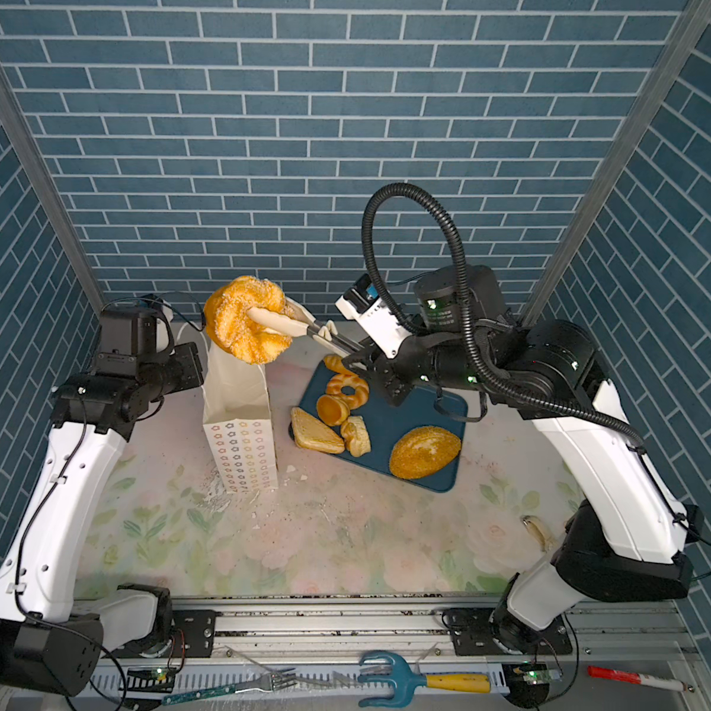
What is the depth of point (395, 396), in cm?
50.7
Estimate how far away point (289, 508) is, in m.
0.902
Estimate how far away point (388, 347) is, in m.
0.494
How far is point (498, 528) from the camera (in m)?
0.879
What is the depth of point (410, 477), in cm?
91.9
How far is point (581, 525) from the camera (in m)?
0.490
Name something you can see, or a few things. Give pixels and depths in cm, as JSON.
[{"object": "triangular toast slice", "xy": [309, 433], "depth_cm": 94.8}, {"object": "small wooden piece", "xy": [531, 522], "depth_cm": 86.1}, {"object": "large sesame bread loaf", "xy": [419, 452], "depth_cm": 92.0}]
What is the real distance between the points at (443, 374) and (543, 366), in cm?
10.4
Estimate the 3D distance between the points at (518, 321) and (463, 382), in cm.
98.8
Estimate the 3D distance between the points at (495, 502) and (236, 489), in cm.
54.1
